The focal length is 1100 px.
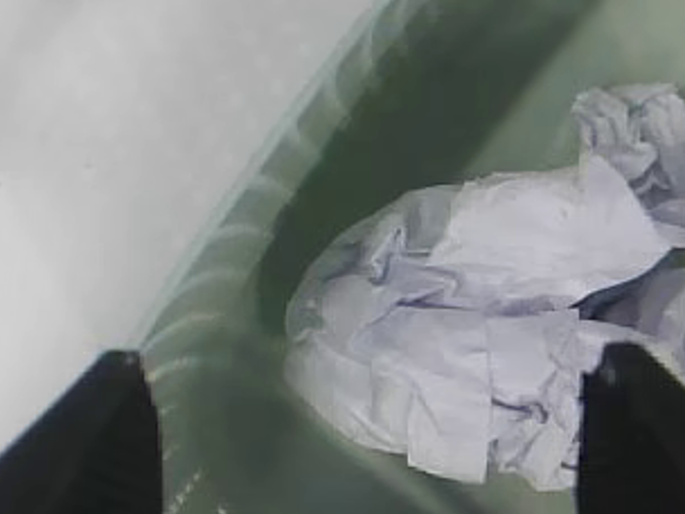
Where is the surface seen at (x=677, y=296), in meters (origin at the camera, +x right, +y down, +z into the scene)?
(0.072, 0.008, 0.239)

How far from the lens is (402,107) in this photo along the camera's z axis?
257 millimetres

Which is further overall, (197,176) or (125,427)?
(197,176)

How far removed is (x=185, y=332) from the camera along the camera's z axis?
9.29 inches

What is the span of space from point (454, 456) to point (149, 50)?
0.376 feet

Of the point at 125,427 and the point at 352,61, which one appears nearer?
the point at 125,427

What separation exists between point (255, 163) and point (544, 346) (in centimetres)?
8.5

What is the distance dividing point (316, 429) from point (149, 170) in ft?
0.236

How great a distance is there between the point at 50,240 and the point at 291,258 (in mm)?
55

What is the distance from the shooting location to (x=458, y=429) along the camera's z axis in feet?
0.732

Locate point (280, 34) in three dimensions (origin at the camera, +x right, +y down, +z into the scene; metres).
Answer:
(-0.015, -0.052, 0.258)

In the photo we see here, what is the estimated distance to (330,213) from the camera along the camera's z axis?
25.7 cm

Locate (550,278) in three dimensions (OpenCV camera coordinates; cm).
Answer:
(4.2, 0.4, 22.1)

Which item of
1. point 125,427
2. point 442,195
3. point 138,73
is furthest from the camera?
point 138,73

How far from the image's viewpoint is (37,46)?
9.99 inches

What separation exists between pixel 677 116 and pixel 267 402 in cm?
11.3

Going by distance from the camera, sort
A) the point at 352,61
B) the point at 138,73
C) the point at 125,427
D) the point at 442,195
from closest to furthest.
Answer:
1. the point at 125,427
2. the point at 352,61
3. the point at 442,195
4. the point at 138,73

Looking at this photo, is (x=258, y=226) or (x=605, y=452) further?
(x=258, y=226)

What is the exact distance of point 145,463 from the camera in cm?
11.2

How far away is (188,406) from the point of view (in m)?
0.253

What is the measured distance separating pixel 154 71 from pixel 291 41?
0.108ft

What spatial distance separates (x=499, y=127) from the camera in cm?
26.1

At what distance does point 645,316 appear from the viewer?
23.7cm
